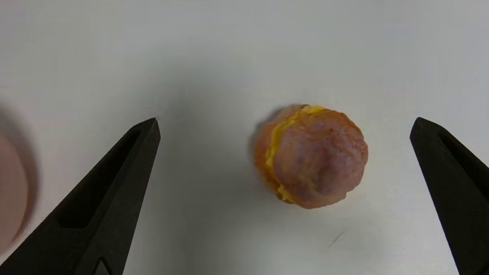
the round orange-brown pastry seen at x=310, y=147 real width	7.5 centimetres
the round orange-brown pastry seen at x=310, y=147 distance from lens	20.7 centimetres
